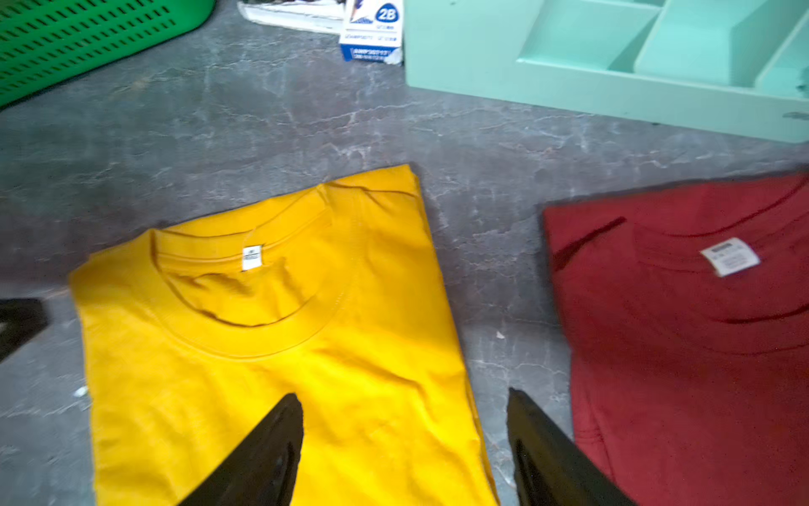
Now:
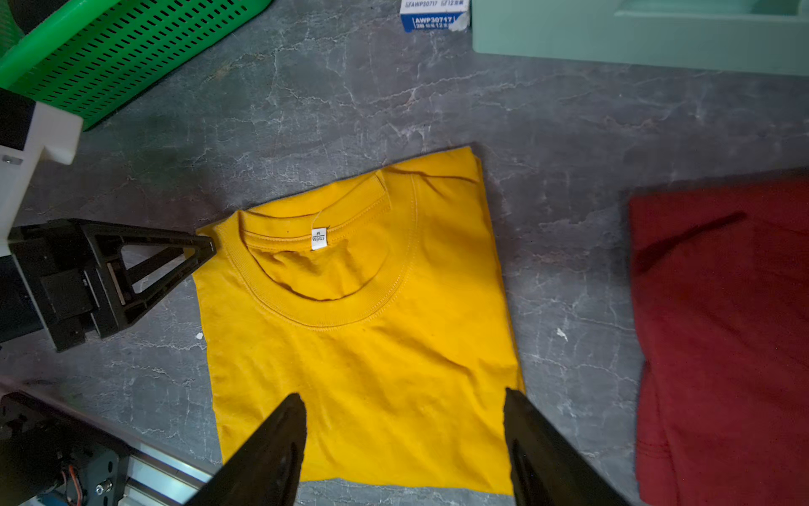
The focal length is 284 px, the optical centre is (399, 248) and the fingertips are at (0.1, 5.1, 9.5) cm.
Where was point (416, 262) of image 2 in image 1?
[360, 275]
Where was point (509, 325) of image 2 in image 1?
[455, 332]
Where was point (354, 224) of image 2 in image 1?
[292, 240]
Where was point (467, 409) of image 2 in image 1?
[419, 426]
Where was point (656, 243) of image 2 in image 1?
[568, 245]
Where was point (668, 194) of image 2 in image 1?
[571, 205]
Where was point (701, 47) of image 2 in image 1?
[578, 92]
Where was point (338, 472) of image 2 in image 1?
out of view
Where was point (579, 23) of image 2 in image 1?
[492, 65]
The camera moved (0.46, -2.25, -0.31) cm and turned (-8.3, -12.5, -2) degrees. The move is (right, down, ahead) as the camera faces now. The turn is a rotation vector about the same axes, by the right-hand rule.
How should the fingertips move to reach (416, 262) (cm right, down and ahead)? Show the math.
In image 1: (360, 275)
Lens distortion: small
Corrected for the turn = (360, 275) rotated by (8.3, 12.5, 2) degrees = (422, 233)
Disparity in y = 233 - 262 = -29 px
Pixels from centre = 233 - 248 = -15 px
Depth = (focal length · move down - pixels from centre · move ahead) / disparity = (284 · (-2.25) - (-15) · (-0.31)) / (-29) = (-639 - 4.65) / (-29) = -643.65 / (-29) = 22.2 cm
Right of the camera = (x - centre x) · depth / focal length = (416 - 399) · 22.2 / 284 = 1.3 cm
Down from the camera = (y - centre y) · depth / focal length = (262 - 248) · 22.2 / 284 = 1.1 cm
From the fingertips = (right, down, depth) - fingertips = (1.3, 1.1, 22.2) - (0.1, 5.1, 9.5) = (1.2, -4.0, 12.7) cm
Between the fingers? no
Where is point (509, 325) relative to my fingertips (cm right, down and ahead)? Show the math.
In image 1: (455, 332)
Lens distortion: small
Corrected for the turn = (455, 332) rotated by (8.3, 12.5, 2) degrees = (518, 296)
Disparity in y = 296 - 325 = -29 px
Pixels from centre = 296 - 248 = 48 px
Depth = (focal length · move down - pixels from centre · move ahead) / disparity = (284 · (-2.25) - 48 · (-0.31)) / (-29) = (-639 - (-14.88)) / (-29) = -624.12 / (-29) = 21.5 cm
Right of the camera ≈ 8.4 cm
Down from the camera ≈ 5.4 cm
From the fingertips = (right, down, depth) - fingertips = (8.4, 5.4, 21.5) - (0.1, 5.1, 9.5) = (8.3, 0.3, 12.0) cm
Between the fingers? no
